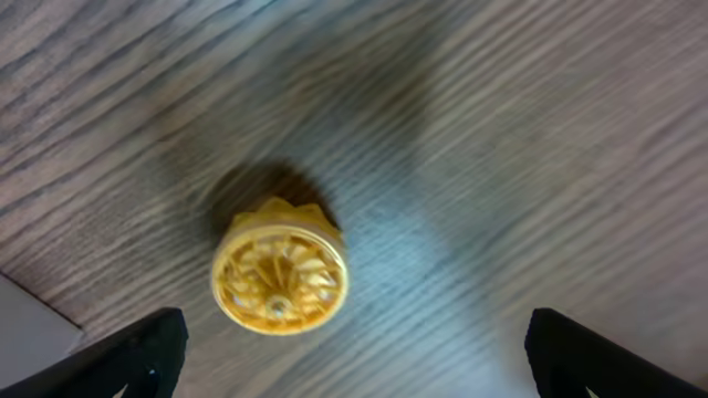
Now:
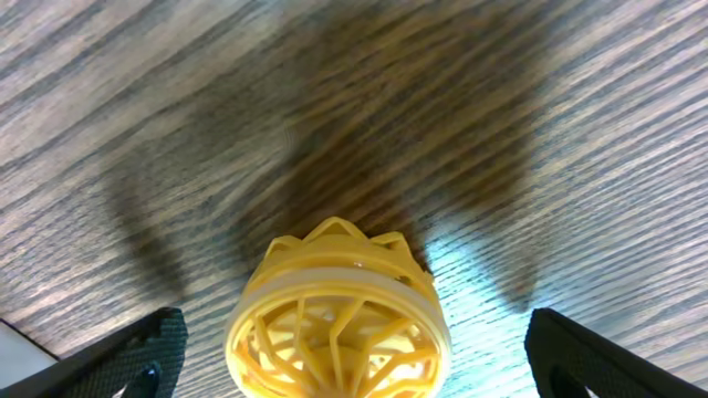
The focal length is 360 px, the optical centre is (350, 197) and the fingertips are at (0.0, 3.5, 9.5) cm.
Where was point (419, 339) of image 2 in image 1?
[327, 258]
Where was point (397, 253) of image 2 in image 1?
[315, 214]
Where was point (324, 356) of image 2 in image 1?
[271, 272]
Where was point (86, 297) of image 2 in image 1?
[105, 273]
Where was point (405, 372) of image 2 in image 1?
[320, 280]
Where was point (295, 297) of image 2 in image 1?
[251, 239]
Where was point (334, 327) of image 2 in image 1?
[276, 255]
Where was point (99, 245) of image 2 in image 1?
[116, 232]
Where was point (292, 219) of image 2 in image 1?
[247, 202]
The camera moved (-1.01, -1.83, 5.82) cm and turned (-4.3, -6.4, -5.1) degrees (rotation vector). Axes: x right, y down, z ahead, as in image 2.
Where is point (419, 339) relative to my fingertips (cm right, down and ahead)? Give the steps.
Match in image 1: (327, 258)
Lens distortion: small
Corrected for the turn = (327, 258) rotated by (4.3, 6.4, 5.1) degrees = (363, 230)
Disparity in y = 230 - 339 = -109 px
Pixels from centre = 230 - 197 = 33 px
Depth = (focal length · move down - pixels from centre · move ahead) / disparity = (360 · (-1.83) - 33 · 5.82) / (-109) = (-658.8 - 192.06) / (-109) = -850.86 / (-109) = 7.8 cm
Right of the camera = (x - centre x) · depth / focal length = (419 - 350) · 7.8 / 360 = 1.5 cm
Down from the camera = (y - centre y) · depth / focal length = (339 - 197) · 7.8 / 360 = 3.1 cm
From the fingertips = (right, down, depth) - fingertips = (1.5, 3.1, 7.8) - (0.0, 3.5, 9.5) = (1.5, -0.4, -1.7) cm
Would closing now pinch that exact spot? maybe
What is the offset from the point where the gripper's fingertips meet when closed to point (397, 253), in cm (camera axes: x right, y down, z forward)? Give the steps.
Match in image 1: (315, 214)
Lens distortion: small
Corrected for the turn = (315, 214) rotated by (4.3, 6.4, 5.1) degrees = (355, 186)
Disparity in y = 186 - 253 = -67 px
Pixels from centre = 186 - 197 = -11 px
Depth = (focal length · move down - pixels from centre · move ahead) / disparity = (360 · (-1.83) - (-11) · 5.82) / (-67) = (-658.8 - (-64.02)) / (-67) = -594.78 / (-67) = 8.9 cm
Right of the camera = (x - centre x) · depth / focal length = (397 - 350) · 8.9 / 360 = 1.2 cm
Down from the camera = (y - centre y) · depth / focal length = (253 - 197) · 8.9 / 360 = 1.4 cm
From the fingertips = (right, down, depth) - fingertips = (1.2, 1.4, 8.9) - (0.0, 3.5, 9.5) = (1.2, -2.1, -0.6) cm
Would closing now pinch that exact spot? no
